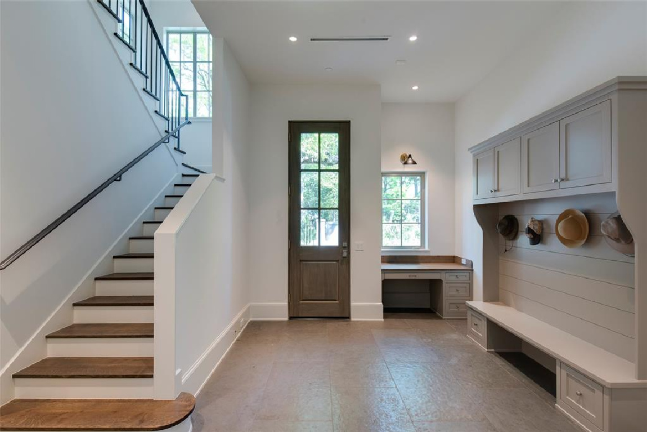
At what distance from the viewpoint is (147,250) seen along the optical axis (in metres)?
3.24

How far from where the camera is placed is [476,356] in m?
3.16

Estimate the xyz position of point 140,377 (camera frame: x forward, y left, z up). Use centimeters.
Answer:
(205, 119, -105)

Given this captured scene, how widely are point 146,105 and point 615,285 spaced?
465cm

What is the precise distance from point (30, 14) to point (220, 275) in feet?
7.87

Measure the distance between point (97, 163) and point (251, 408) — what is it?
2.42 m

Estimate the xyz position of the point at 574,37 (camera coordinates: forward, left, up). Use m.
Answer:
(2.64, -2.11, 1.50)

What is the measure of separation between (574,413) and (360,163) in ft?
10.6

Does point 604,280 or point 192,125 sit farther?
point 192,125

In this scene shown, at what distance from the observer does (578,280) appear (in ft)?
8.34

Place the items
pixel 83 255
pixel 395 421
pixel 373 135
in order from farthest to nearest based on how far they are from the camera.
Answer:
1. pixel 373 135
2. pixel 83 255
3. pixel 395 421

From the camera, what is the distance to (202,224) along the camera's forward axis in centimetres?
266

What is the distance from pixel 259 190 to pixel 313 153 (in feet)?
2.98

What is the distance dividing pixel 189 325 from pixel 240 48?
9.44 ft

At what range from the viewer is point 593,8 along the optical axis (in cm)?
244

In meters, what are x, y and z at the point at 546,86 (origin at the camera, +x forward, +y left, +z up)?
(2.97, -2.11, 1.22)

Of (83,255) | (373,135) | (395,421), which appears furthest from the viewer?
(373,135)

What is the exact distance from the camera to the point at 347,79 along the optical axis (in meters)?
4.17

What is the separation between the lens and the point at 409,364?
9.77 ft

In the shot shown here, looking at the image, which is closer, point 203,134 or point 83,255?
point 83,255

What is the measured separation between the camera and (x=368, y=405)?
7.66 ft

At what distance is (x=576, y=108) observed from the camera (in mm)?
2154

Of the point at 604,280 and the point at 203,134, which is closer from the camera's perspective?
the point at 604,280
